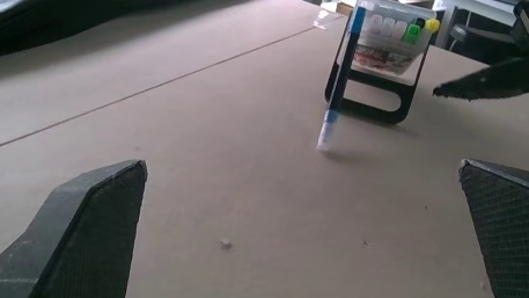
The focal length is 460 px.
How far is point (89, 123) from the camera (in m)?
0.314
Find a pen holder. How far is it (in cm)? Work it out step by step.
Location: (398, 29)
Endpoints: (372, 120), (400, 4)
Apparent size = √((400 - 372)² + (120 - 4)²) = 119 px
Actual size ≈ 9.6 cm
Distance = focal length · actual size / apparent size = 460 · 9.6 / 119 = 37.1 cm
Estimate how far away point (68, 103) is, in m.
0.329
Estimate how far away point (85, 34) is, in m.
0.439
